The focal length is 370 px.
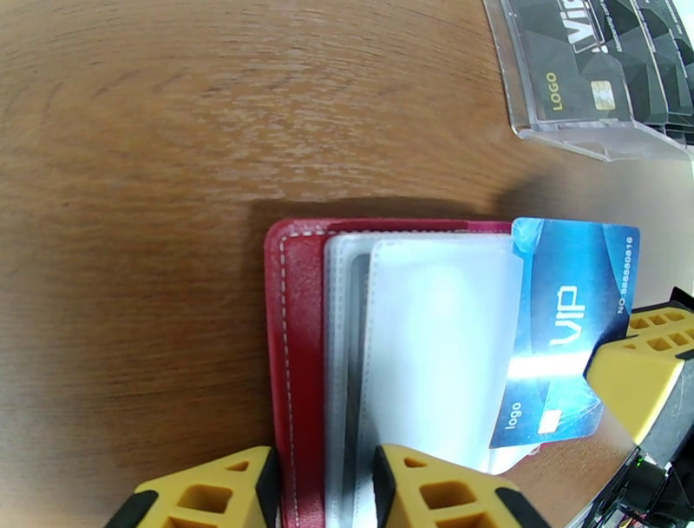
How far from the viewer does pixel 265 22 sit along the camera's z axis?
0.241 ft

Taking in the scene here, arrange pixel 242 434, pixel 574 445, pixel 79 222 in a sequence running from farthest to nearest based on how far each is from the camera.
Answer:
pixel 574 445 → pixel 242 434 → pixel 79 222

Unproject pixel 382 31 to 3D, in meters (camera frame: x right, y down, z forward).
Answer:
(0.014, -0.068, 0.085)

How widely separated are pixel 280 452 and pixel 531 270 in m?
0.083

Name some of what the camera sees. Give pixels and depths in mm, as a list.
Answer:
- card [567,313]: 94 mm
- wallet [300,347]: 79 mm

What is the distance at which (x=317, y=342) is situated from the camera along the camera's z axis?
0.261 feet

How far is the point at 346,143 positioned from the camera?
0.086 meters

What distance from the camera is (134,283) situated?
2.80 inches

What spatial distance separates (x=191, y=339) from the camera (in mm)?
77

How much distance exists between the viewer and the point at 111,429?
0.071 meters

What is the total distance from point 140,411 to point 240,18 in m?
0.098

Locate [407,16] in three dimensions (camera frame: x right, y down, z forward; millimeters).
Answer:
(23, -77, 87)

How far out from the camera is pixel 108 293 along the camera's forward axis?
0.069 metres

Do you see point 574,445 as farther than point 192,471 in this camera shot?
Yes

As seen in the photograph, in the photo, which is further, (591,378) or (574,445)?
(574,445)

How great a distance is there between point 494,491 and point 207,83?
0.109m

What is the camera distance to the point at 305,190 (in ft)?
0.274

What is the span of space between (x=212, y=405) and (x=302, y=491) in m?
0.033
